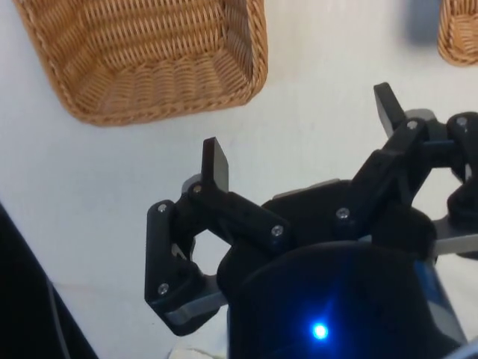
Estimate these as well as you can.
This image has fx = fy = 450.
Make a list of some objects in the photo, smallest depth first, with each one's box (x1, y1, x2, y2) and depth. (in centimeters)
brown wicker basket: [438, 0, 478, 66]; 43.0 cm
brown wicker basket: [14, 0, 267, 126]; 46.2 cm

